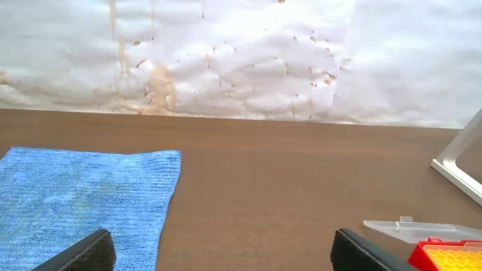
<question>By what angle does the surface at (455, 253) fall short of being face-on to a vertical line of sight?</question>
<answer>8 deg</answer>
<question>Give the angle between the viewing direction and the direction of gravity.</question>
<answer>63 deg</answer>
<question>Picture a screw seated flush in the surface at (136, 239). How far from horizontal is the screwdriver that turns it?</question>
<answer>88 deg</answer>
